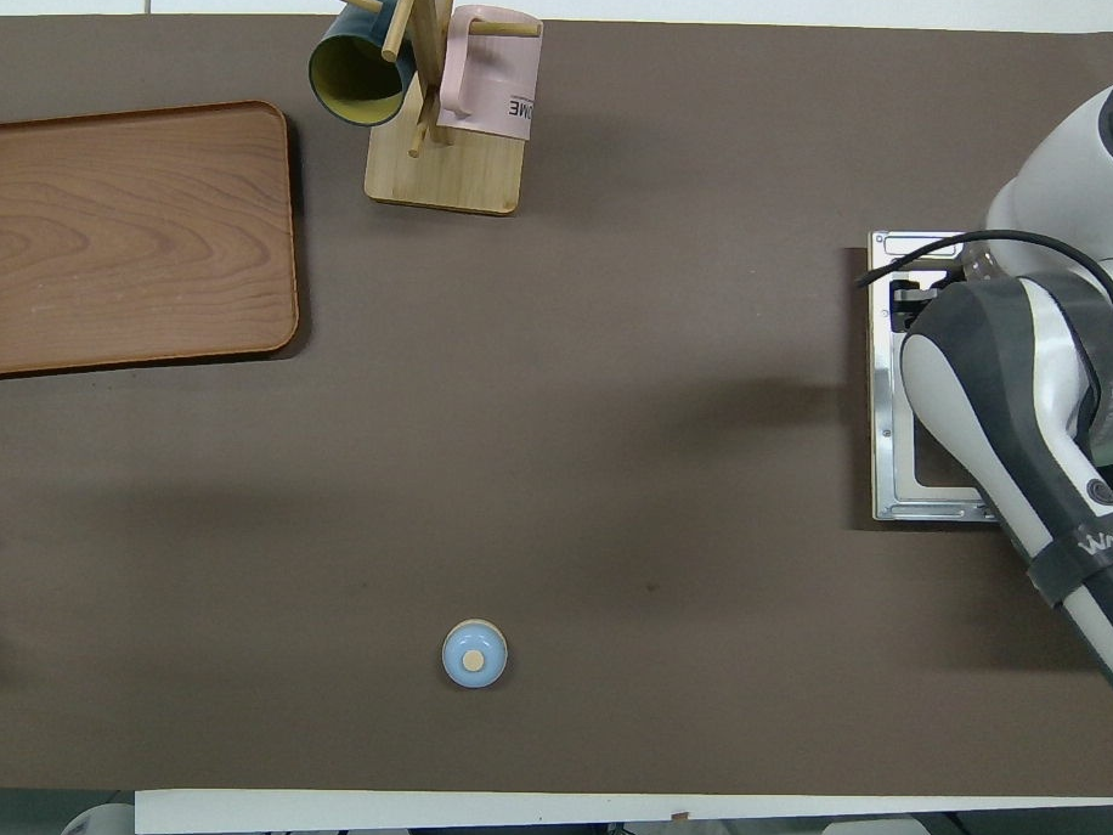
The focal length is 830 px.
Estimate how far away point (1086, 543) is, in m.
0.379
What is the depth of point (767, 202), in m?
0.877
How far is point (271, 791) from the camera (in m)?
0.817
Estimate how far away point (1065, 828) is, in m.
1.565
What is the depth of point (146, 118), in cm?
87.4
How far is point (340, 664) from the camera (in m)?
0.829
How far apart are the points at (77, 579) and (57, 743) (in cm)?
15.8
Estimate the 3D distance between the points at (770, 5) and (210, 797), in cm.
99.7
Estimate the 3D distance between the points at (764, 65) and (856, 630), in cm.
59.5
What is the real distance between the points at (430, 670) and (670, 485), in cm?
30.3
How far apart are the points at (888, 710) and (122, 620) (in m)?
0.763
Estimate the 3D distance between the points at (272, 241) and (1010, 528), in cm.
69.4
